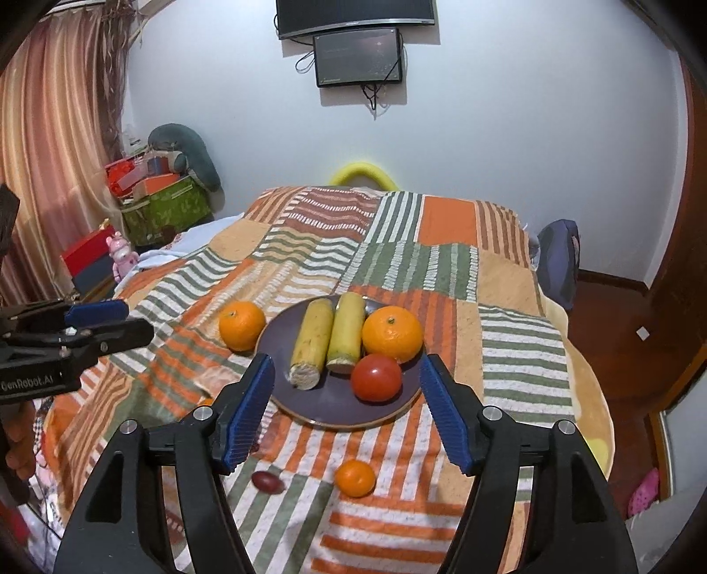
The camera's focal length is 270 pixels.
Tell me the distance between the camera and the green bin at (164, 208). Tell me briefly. The camera is 1.203 m from the green bin at (164, 208).
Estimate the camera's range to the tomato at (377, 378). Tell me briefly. About 0.238 m.
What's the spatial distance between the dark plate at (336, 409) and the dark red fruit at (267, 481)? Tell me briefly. approx 0.098 m
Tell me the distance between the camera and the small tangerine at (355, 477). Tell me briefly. About 0.183 m from the camera.
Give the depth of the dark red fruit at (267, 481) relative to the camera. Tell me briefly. It's roughly 0.181 m from the lens.
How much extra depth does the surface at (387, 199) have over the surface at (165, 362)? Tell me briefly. Approximately 0.316 m.
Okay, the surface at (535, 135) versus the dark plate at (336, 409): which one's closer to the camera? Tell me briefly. The dark plate at (336, 409) is closer.
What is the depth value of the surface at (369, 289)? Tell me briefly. Roughly 0.405 m from the viewpoint.
